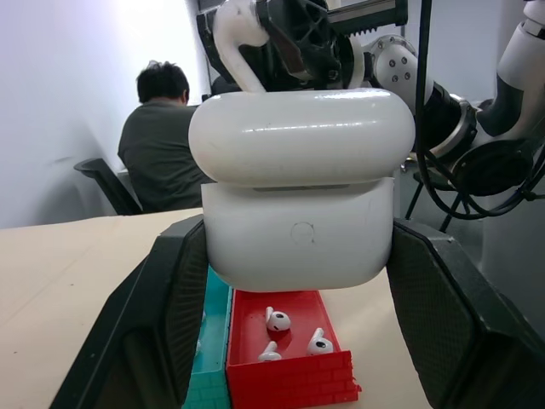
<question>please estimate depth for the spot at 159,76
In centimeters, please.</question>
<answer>99.8 centimeters.</answer>
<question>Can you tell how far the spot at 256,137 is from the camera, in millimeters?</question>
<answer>76 millimeters.</answer>
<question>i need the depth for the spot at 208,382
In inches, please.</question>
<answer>7.7 inches.</answer>
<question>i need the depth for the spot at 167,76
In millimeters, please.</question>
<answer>1003 millimeters.</answer>
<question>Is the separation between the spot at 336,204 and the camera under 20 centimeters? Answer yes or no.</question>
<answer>Yes.</answer>
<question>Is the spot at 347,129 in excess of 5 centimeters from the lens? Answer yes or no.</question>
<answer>Yes.</answer>
